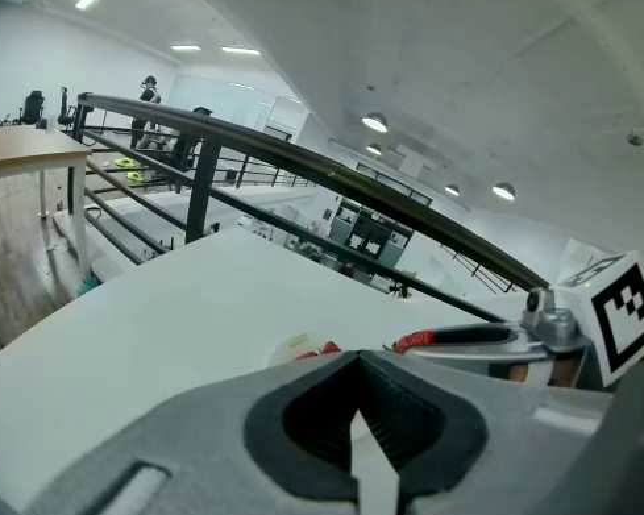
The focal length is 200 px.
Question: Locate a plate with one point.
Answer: (287, 349)

